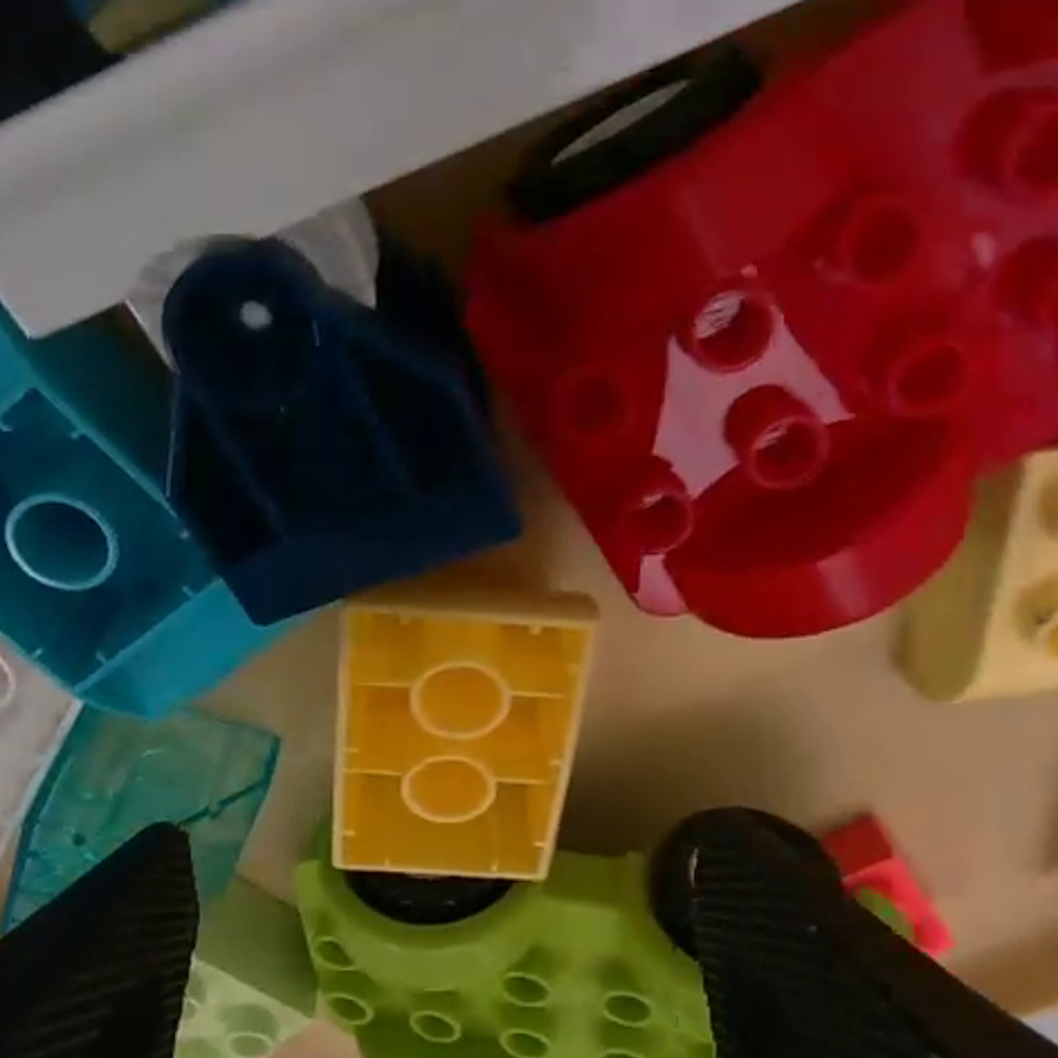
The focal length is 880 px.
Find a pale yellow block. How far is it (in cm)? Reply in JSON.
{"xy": [1054, 573], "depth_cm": 11.0}
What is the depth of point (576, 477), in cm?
10.7
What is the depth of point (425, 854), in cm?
13.3
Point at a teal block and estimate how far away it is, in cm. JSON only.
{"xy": [46, 529], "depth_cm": 10.2}
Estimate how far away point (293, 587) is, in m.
0.095
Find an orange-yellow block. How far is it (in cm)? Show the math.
Pixel: (459, 737)
Edges: (338, 725), (576, 739)
Size in pixels = √((576 − 338)² + (739 − 725)²) = 238 px
True size ≈ 3.3 cm
Depth = focal length × true size ÷ size in pixels = 880 × 3.3 ÷ 238 = 12.2 cm
